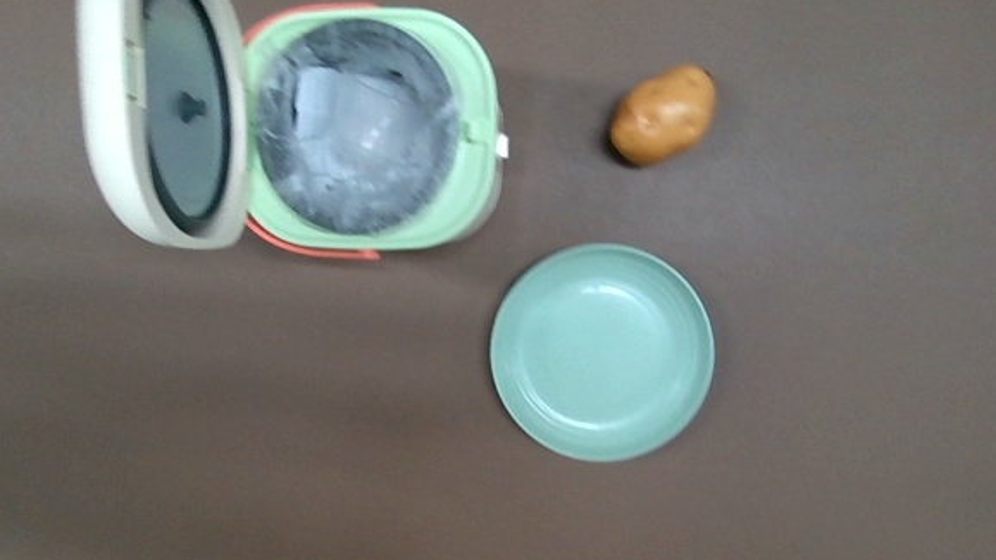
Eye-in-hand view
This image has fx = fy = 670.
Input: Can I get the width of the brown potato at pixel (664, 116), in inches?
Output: roughly 3.5 in
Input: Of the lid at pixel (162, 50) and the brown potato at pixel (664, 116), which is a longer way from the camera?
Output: the brown potato
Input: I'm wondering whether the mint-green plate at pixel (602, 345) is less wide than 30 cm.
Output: yes
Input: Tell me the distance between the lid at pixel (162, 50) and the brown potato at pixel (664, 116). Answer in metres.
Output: roughly 0.374 m
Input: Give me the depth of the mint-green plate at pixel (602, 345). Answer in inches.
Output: roughly 24.2 in
